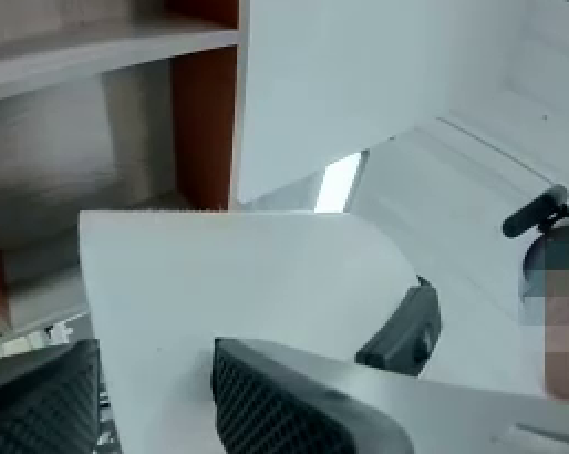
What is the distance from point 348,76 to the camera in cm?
60.4

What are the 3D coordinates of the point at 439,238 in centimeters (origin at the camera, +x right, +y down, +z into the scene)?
(101.0, 8.3, 226.3)

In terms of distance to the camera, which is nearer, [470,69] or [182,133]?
[182,133]

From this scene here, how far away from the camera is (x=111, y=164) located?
0.371m

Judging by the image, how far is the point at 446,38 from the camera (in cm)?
79.7

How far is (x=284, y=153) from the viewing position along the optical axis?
606 mm

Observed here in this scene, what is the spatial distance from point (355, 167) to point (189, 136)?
1676 mm

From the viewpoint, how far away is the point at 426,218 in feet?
7.488

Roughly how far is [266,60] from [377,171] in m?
2.095

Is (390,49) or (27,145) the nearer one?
(27,145)

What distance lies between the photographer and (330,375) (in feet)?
0.316

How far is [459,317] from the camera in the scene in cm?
233.3

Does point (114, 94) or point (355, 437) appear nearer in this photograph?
point (355, 437)

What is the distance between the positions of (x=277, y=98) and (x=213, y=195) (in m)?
0.222

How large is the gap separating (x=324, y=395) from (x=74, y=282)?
1.147 feet

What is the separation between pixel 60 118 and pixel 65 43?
120 millimetres

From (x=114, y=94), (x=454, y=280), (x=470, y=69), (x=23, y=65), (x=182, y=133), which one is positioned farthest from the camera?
(x=454, y=280)

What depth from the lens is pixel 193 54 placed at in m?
0.299

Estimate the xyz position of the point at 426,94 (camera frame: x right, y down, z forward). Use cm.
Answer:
(38.5, -33.2, 86.5)

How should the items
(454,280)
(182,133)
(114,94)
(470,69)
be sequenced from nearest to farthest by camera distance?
(114,94) < (182,133) < (470,69) < (454,280)

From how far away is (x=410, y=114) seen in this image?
33.89 inches

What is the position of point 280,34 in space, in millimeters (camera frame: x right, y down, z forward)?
(7, -270, 439)

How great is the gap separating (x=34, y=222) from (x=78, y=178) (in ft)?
0.274
